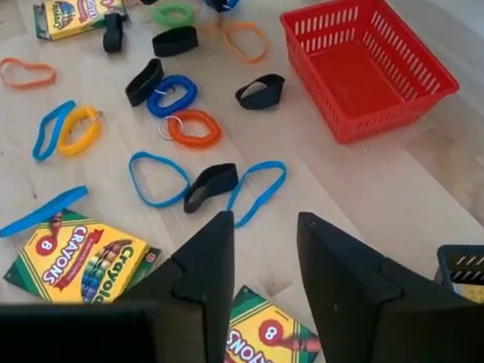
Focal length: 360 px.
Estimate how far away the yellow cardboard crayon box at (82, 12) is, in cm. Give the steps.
True size ≈ 11.3 cm
Endpoints: (35, 24), (121, 3)
Apparent size = sqrt((121 - 35)^2 + (24 - 3)^2) = 89 px
Depth = focal length * true size / apparent size = 360 * 11.3 / 89 = 45.7 cm
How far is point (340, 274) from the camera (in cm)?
7.6
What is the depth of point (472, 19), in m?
0.445
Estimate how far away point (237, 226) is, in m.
0.314
